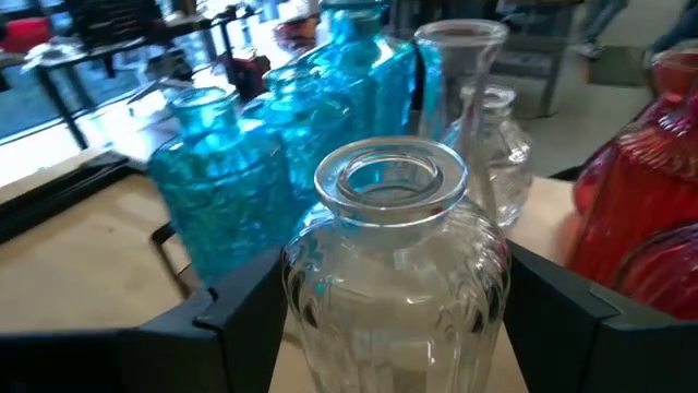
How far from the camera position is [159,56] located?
311.6 cm

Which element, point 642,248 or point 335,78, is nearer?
point 642,248

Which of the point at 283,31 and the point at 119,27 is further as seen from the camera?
the point at 283,31

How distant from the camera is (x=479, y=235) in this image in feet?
0.285

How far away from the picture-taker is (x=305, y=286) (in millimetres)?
84

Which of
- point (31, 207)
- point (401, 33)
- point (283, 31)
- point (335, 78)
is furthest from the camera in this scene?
point (283, 31)

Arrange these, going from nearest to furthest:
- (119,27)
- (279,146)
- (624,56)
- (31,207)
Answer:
(279,146), (31,207), (119,27), (624,56)

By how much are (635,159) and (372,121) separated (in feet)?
0.485

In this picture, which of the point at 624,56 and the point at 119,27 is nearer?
the point at 119,27

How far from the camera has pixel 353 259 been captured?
8.2cm

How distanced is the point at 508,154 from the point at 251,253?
0.519ft

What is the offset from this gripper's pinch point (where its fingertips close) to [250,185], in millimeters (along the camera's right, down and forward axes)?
(-60, -24, 55)

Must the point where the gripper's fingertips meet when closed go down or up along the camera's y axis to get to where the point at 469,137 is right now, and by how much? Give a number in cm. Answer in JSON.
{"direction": "up", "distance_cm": 4.7}

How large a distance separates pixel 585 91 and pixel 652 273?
3527mm

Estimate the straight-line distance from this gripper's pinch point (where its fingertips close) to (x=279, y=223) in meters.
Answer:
0.092

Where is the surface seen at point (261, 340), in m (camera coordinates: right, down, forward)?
(-0.021, 0.031, 0.076)

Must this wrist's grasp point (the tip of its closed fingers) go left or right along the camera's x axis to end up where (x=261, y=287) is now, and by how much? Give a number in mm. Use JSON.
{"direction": "left", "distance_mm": 31}

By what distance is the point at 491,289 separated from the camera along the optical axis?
0.262ft

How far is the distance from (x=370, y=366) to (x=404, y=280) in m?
0.022

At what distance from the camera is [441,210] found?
80 millimetres

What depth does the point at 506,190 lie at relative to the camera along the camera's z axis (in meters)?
0.219

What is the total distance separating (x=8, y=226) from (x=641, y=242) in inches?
27.49

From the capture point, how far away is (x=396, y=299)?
7.6cm

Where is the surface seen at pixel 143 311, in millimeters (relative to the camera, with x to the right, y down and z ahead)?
(-228, 124, 375)

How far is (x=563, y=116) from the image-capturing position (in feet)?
8.550

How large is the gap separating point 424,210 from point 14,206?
27.41 inches

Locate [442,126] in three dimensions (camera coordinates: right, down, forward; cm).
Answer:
(4.3, -3.5, 17.7)
